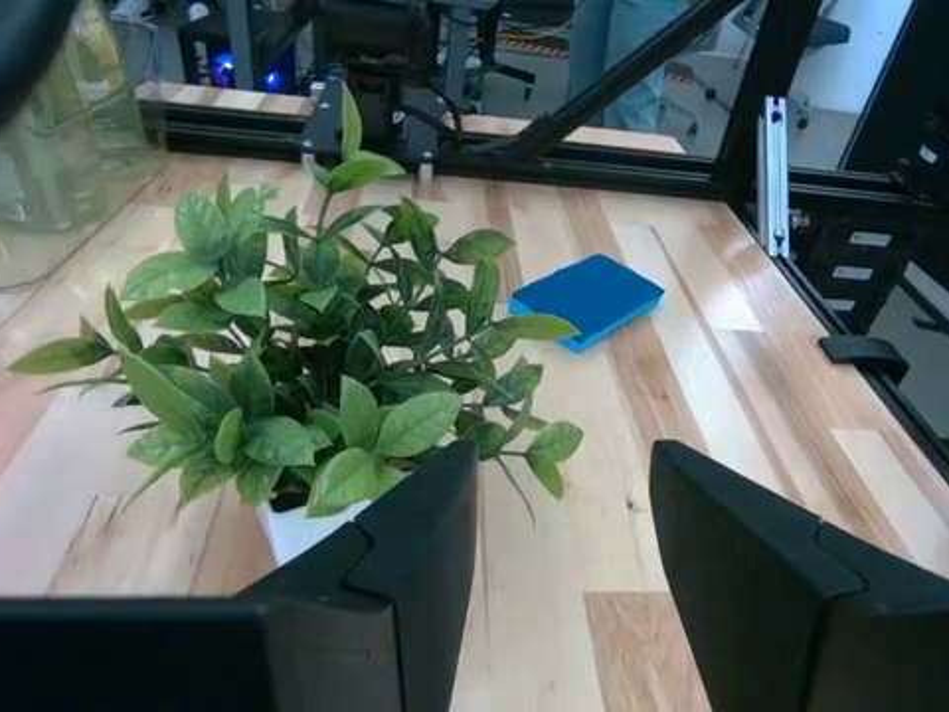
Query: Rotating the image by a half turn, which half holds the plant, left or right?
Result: right
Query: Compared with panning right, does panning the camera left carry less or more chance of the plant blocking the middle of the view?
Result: more
